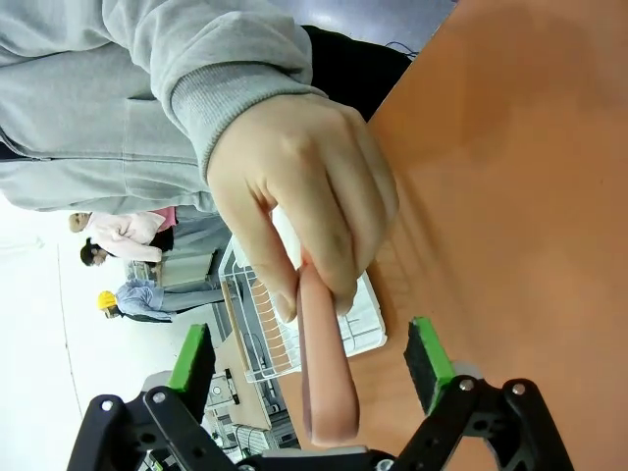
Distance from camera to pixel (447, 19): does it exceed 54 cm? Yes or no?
no
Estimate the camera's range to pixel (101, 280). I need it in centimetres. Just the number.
496.2
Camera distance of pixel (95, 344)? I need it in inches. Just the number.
179.0
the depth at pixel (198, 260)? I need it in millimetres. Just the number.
5059
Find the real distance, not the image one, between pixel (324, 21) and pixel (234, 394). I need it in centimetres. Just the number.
235.1
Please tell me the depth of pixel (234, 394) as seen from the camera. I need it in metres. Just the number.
2.240
